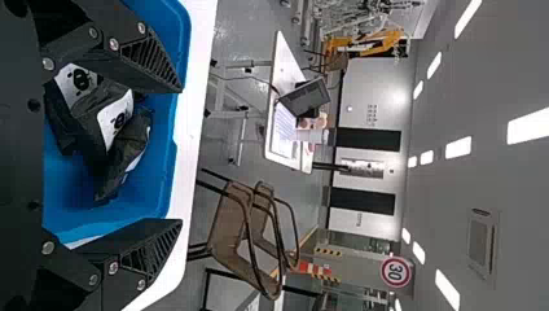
Q1. Is the white label at column 113, row 117 nearer the camera than the round red-rimmed sign at column 395, row 268, or is it the reverse?
A1. The white label

Q2. Does the round red-rimmed sign at column 395, row 268 fit in 0.84 feet of space side to side?
A2. No

